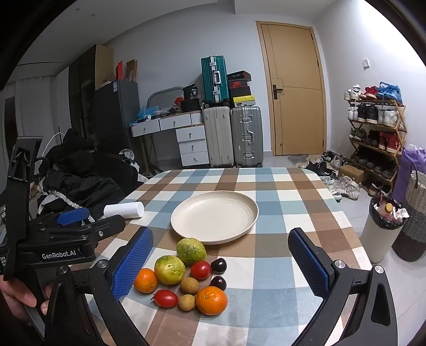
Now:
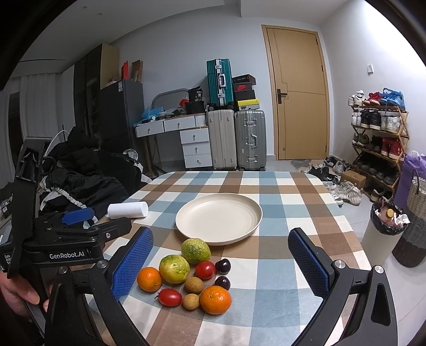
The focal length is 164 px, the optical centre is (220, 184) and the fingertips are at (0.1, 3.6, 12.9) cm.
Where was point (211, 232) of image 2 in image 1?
[207, 231]
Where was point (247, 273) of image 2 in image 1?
[243, 272]
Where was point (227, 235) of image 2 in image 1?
[223, 233]
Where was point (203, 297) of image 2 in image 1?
[198, 298]
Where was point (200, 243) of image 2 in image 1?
[195, 243]
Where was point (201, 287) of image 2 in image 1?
[197, 288]
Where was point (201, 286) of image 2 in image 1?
[196, 287]
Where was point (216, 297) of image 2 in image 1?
[212, 298]
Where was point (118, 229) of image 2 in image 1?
[111, 227]
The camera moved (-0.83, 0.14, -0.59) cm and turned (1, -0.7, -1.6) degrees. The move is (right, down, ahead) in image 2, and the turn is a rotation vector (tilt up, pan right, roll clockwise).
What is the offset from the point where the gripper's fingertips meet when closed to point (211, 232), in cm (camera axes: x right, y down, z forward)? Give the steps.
Match in image 1: (207, 231)
Lens distortion: small
Without the rotation = (207, 231) rotated by (-1, 0.7, 1.6) degrees = (208, 234)
Disparity in x = 208 − 211 = -3 px, too small to triangulate
Depth ≈ 36.2 cm
Right of the camera ≈ -2.0 cm
Down from the camera ≈ 11.1 cm
Offset = (right, down, depth) − fingertips = (-2.0, 11.1, 36.2) − (0.1, 3.6, 12.9) = (-2.1, 7.5, 23.3) cm
Between the fingers? no
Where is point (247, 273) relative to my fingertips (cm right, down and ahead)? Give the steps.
Match in image 1: (243, 272)
Lens distortion: too large to triangulate
Depth ≈ 25.1 cm
Right of the camera ≈ 4.7 cm
Down from the camera ≈ 15.5 cm
Offset = (right, down, depth) − fingertips = (4.7, 15.5, 25.1) − (0.1, 3.6, 12.9) = (4.6, 11.9, 12.2) cm
Between the fingers? no
